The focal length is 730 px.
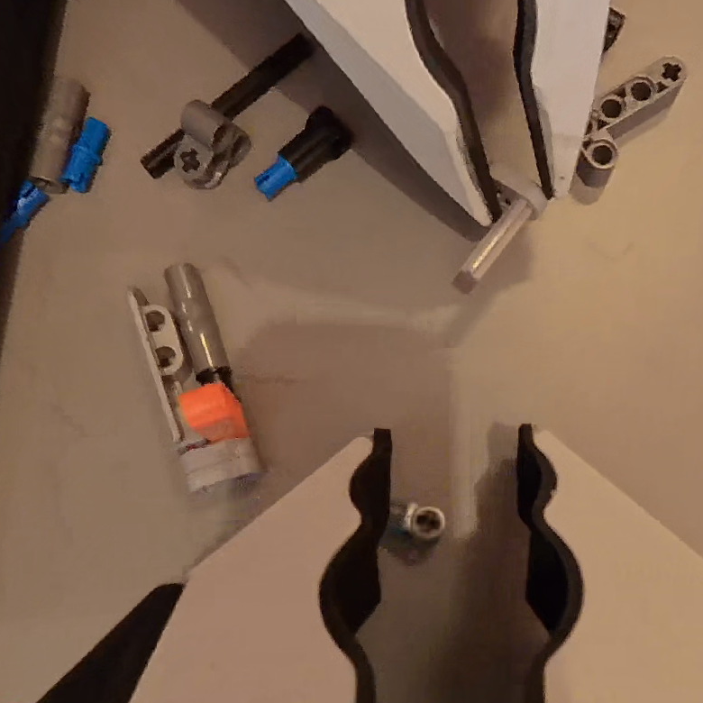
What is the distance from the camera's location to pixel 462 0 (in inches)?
7.52

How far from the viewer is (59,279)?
177 mm

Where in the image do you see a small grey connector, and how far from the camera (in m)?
(419, 523), 0.151 m

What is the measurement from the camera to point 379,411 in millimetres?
161

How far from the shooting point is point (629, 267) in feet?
0.55

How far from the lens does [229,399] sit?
0.14m

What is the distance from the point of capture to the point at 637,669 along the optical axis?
0.07 m

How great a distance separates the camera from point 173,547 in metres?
0.16

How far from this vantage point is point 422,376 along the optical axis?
0.16 meters
